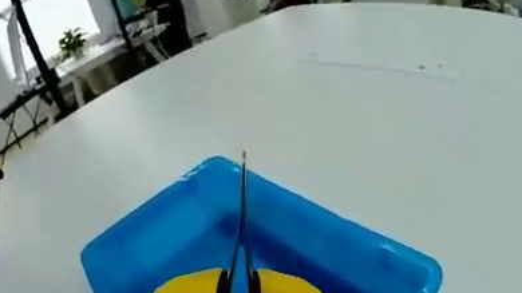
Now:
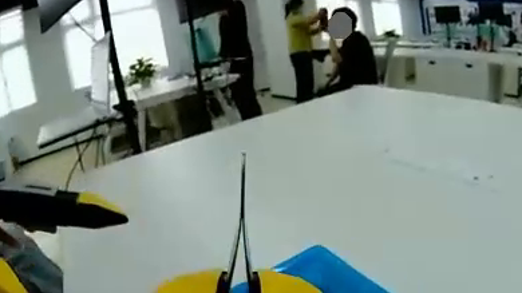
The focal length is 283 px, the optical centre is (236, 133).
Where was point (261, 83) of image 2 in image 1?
[196, 30]
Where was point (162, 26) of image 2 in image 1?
out of view
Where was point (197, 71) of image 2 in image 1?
[123, 28]
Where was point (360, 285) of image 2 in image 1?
[278, 200]
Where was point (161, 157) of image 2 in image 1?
[84, 115]
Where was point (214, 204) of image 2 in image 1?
[129, 145]
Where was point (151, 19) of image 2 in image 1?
out of view
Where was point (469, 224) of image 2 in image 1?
[424, 114]
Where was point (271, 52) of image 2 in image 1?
out of view
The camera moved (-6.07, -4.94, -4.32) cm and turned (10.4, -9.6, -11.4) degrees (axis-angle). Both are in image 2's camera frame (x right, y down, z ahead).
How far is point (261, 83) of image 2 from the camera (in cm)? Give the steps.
Same point in image 1: (196, 30)
Lens distortion: small
Without the rotation = (196, 30) rotated by (-10.4, 9.6, 11.4) degrees = (259, 84)
Disparity in x = 259 - 261 = -2 px, too small to triangulate
Depth by eye ~ 480.8 cm
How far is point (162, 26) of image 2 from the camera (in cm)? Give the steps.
Same point in image 1: out of view, so can't triangulate
Depth by eye ~ 415.9 cm
